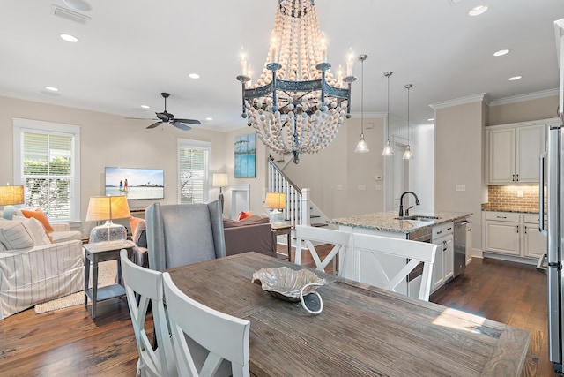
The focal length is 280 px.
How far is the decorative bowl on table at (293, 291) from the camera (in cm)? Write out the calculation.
Edges: (252, 274), (323, 309)
Physical size ≈ 39.1 cm
Size in pixels = √((323 - 252)² + (309 - 274)²) = 79 px
Distance from the camera = focal length × physical size / size in pixels = 280 × 39.1 / 79 = 138.6 cm
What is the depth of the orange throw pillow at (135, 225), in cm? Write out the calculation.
Edges: (133, 216), (133, 235)
Physical size ≈ 22.6 cm
Size in pixels = 235 - 216 = 19 px
Distance from the camera = focal length × physical size / size in pixels = 280 × 22.6 / 19 = 333.1 cm
